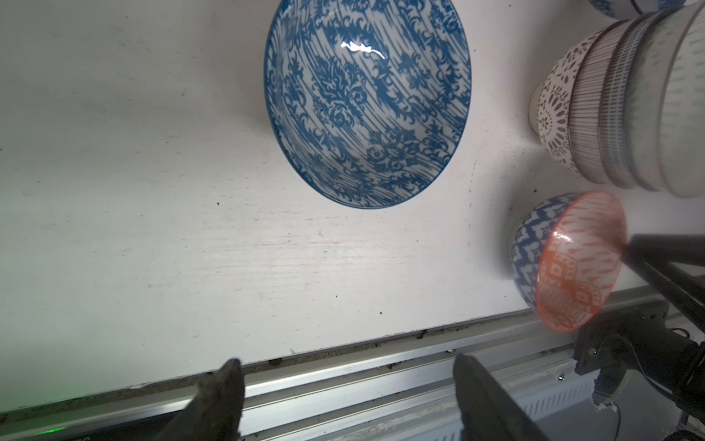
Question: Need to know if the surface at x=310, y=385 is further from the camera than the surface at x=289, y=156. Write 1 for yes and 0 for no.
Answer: 1

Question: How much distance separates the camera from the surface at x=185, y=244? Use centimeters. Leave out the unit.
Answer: 18.9

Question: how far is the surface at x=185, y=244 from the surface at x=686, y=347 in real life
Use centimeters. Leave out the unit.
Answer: 53.6

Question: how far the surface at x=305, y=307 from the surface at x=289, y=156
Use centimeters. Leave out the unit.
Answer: 12.5

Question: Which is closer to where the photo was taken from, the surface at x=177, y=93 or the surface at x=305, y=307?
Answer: surface at x=177, y=93

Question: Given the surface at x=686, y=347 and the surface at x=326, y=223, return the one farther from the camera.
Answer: surface at x=686, y=347

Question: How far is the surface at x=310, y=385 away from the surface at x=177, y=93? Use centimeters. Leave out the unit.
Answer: 21.5

